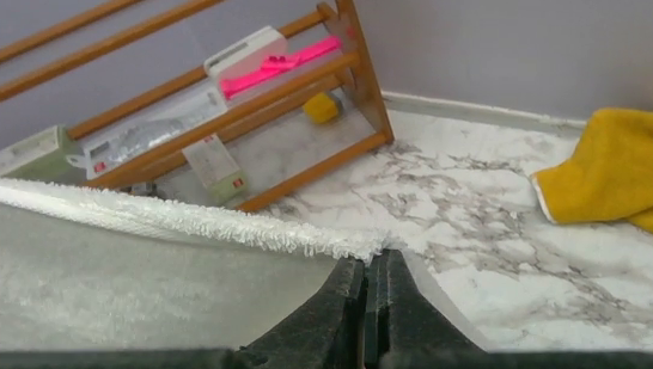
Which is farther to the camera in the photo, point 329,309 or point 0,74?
point 0,74

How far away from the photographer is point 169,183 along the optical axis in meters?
0.820

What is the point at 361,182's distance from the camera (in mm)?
707

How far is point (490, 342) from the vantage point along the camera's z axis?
502mm

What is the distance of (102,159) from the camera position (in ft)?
2.096

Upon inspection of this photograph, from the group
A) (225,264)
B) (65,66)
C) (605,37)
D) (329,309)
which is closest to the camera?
(329,309)

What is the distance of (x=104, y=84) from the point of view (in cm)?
85.1

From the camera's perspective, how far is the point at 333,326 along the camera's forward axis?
0.088 metres

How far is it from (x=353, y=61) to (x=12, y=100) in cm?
46.5

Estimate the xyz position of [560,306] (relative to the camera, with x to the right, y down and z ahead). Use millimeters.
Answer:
(240, 125, 502)

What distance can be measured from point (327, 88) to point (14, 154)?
411 mm

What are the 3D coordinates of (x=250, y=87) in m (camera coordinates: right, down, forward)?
(-0.089, -0.117, 0.650)

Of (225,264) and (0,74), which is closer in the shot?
(225,264)

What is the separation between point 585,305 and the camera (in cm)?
49.3

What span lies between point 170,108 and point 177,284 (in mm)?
518

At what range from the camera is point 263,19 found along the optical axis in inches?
32.75

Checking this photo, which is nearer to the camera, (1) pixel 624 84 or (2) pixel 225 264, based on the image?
(2) pixel 225 264

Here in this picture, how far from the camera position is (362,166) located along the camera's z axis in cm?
72.7

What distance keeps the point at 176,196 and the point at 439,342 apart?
75.5cm

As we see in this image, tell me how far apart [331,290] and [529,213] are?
1.764 feet

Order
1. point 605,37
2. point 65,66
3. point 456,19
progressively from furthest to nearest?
point 456,19
point 605,37
point 65,66

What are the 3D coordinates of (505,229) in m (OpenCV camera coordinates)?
(0.209, 0.053, 0.583)

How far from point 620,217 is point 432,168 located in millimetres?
243
